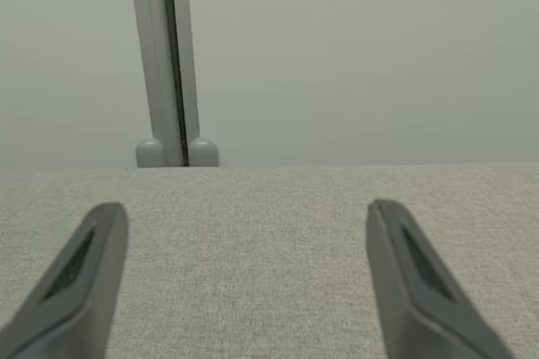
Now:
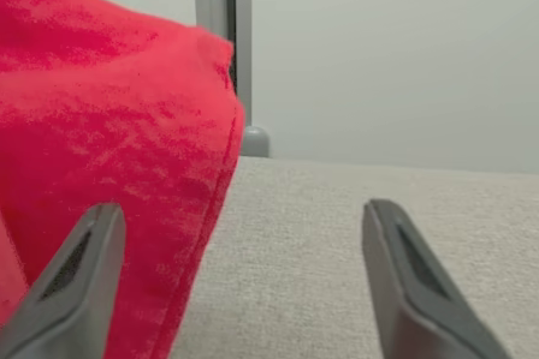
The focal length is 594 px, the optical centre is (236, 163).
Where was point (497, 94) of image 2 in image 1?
[425, 93]
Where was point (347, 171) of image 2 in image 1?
[290, 173]
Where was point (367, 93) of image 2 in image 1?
[306, 100]
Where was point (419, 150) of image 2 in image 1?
[359, 151]
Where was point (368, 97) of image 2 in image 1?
[308, 105]
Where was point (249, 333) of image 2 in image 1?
[207, 320]
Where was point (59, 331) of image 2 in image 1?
on the gripper
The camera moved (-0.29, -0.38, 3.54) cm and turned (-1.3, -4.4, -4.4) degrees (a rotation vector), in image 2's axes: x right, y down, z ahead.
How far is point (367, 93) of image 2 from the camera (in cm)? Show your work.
Match in image 1: (306, 100)
Lens distortion: small
With the camera's turn undone = (306, 100) rotated by (1.3, 4.4, 4.4) degrees = (358, 93)
Parallax in x = 358 - 367 = -9 px, too small to triangulate
Estimated depth ≈ 72.8 cm
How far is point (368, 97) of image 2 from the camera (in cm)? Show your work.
Match in image 1: (308, 105)
Lens distortion: small
With the camera's turn undone = (308, 105) rotated by (1.3, 4.4, 4.4) degrees = (360, 98)
Parallax in x = 360 - 368 = -8 px, too small to triangulate
Estimated depth ≈ 73.0 cm
